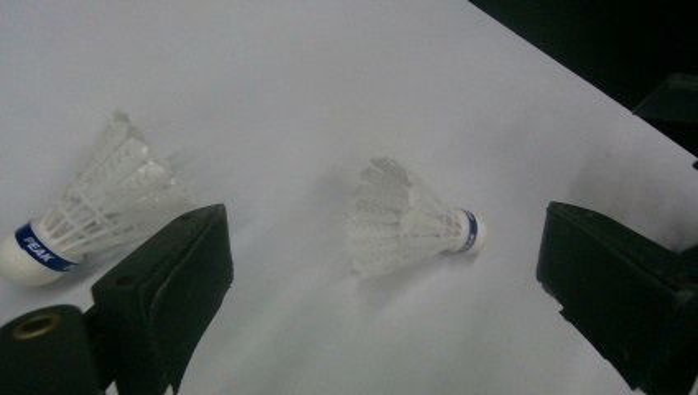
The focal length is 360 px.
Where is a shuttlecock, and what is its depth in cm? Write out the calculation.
Location: (78, 216)
Edges: (17, 282), (159, 155)
Size in pixels = √((159 − 17)² + (282 − 155)²) = 191 px
Real size ≈ 8.1 cm
Distance = focal length × real size / size in pixels = 360 × 8.1 / 191 = 15.3 cm
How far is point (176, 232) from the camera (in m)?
0.074
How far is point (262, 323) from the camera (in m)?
0.175
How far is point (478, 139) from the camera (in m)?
0.280
